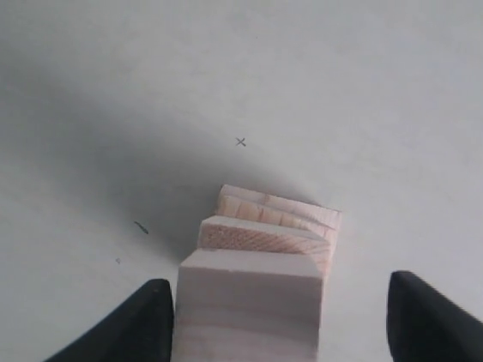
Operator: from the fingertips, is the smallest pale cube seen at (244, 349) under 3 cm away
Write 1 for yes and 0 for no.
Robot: 1
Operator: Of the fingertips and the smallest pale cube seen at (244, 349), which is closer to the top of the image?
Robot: the fingertips
